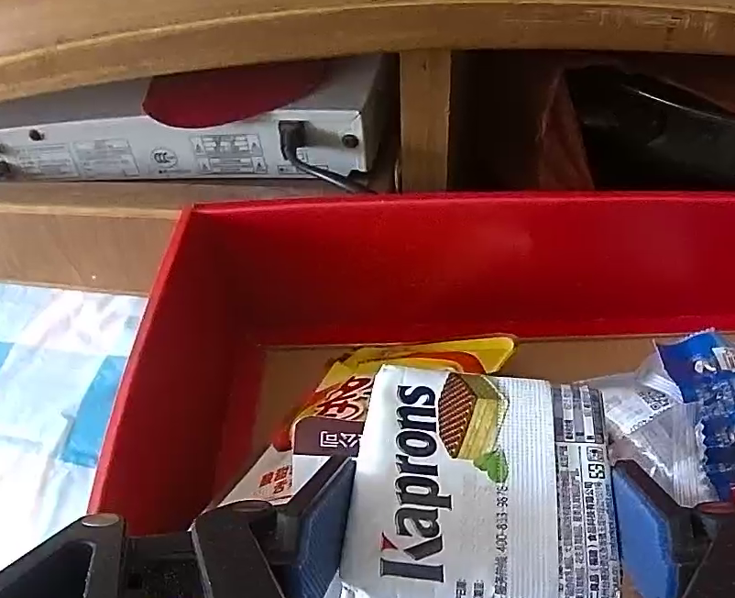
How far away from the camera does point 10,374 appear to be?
0.956ft

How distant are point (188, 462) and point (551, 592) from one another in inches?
5.27

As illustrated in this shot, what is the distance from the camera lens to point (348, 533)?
0.13 meters

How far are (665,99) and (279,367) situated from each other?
23.0 centimetres

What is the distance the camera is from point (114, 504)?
6.78 inches

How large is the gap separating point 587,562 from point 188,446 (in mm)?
140

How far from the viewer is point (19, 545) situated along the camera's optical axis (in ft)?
0.76

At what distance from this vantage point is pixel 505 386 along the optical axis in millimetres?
150

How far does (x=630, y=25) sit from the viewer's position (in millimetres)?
203

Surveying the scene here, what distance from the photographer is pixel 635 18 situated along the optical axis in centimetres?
20.2

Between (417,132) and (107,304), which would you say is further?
(107,304)

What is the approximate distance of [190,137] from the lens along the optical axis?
29.9 cm

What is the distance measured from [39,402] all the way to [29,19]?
0.16 metres

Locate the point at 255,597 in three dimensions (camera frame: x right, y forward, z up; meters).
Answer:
(-0.015, 0.076, -0.035)

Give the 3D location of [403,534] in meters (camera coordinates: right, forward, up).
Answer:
(0.006, 0.132, -0.047)

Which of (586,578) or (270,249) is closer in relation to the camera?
(586,578)

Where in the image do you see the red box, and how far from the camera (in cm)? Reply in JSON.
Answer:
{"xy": [509, 261], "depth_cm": 25.0}

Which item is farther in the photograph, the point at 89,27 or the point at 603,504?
the point at 89,27
